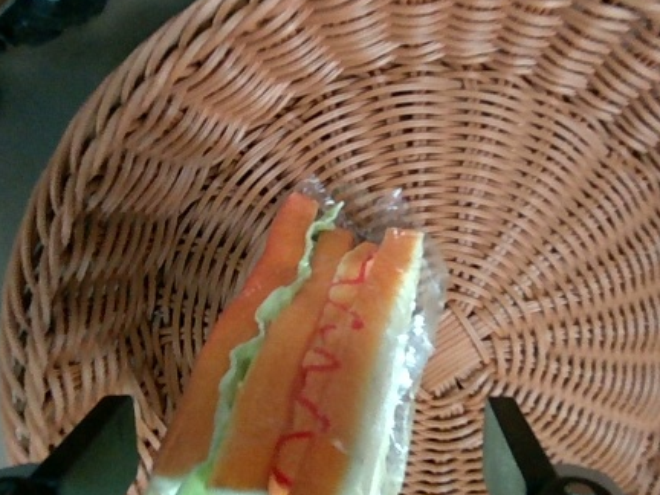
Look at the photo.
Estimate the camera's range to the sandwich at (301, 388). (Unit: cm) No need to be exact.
14
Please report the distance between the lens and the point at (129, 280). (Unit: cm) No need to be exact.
22
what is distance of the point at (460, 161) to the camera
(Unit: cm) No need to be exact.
22
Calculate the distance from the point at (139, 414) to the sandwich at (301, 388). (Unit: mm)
116
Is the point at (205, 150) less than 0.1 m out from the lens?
nope
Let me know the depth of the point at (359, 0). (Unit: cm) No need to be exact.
18
